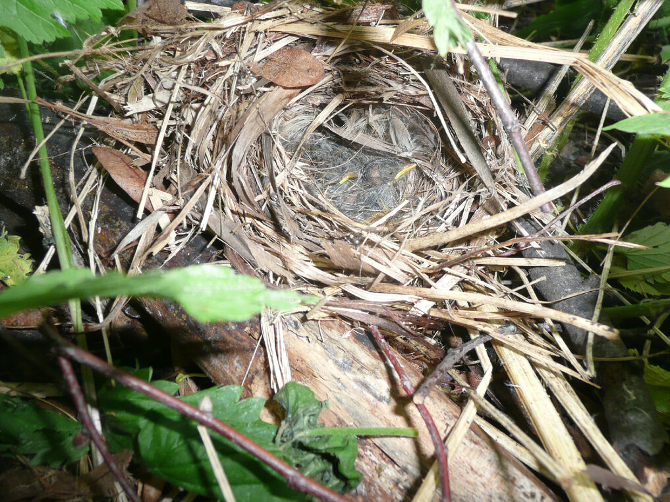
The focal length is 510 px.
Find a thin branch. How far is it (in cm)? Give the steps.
Pixel: (508, 121)
Edge pixels: (459, 16), (551, 213)
Size in the image = sqrt((551 - 459)**2 + (213 - 16)**2) = 217 px
Real size ~ 6.4 cm
Depth = focal length * real size / size in the image = 510 * 6.4 / 217 = 15.0 cm
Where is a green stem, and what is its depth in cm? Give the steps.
Pixel: (55, 209)
Edge pixels: (20, 38), (92, 402)
Size in the image = sqrt((92 - 20)**2 + (402 - 38)**2) = 371 px
Real size ~ 12.5 cm
Depth = focal length * real size / size in the image = 510 * 12.5 / 371 = 17.2 cm
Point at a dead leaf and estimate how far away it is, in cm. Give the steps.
Pixel: (111, 124)
Edge pixels: (39, 102), (155, 138)
Size in the image = sqrt((155 - 39)**2 + (138 - 102)**2) = 121 px
Real size ~ 4.5 cm
Depth = focal length * real size / size in the image = 510 * 4.5 / 121 = 19.0 cm
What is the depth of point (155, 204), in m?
0.18
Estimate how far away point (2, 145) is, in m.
0.19
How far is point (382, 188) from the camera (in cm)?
27.4
